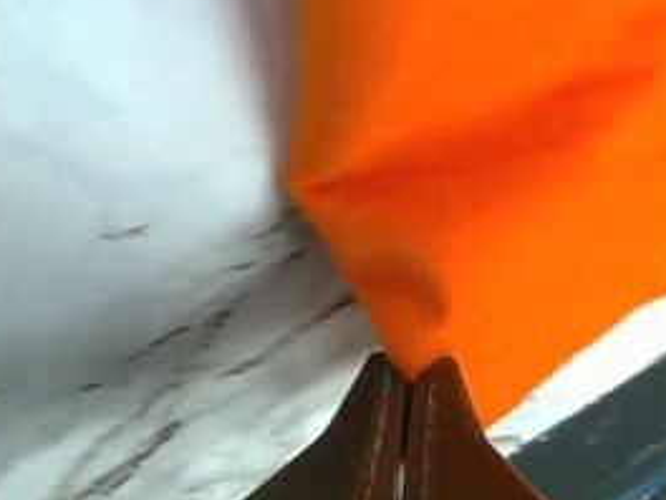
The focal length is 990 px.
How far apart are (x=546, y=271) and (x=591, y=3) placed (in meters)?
0.045

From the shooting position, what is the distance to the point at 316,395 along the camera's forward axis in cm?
17.1

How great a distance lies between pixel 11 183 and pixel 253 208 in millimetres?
33

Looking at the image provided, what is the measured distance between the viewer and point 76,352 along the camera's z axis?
0.138 meters

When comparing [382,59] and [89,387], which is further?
[89,387]

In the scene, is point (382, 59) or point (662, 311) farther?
point (662, 311)

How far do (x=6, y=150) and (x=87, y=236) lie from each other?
0.017 metres

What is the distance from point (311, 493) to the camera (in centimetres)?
9.3

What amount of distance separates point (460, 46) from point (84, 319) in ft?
0.201

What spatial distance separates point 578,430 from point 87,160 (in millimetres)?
154

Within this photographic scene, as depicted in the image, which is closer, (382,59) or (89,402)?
(382,59)

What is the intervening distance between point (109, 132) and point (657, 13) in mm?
82

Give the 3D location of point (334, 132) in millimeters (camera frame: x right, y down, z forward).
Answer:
(0, -15, 129)

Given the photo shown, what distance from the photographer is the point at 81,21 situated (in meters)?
0.109

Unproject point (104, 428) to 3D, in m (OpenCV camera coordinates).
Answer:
(-0.033, 0.026, 0.151)

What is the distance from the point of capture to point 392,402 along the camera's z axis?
12.2 centimetres

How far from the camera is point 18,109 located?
0.112 m

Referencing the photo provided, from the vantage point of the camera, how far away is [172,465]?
0.164 meters

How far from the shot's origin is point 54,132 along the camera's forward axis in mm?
116

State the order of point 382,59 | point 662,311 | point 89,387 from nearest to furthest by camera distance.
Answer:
point 382,59 < point 89,387 < point 662,311

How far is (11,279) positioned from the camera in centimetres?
12.6

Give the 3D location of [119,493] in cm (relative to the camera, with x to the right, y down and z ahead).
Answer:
(-3.3, 3.9, 16.2)

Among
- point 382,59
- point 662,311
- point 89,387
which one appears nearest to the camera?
point 382,59
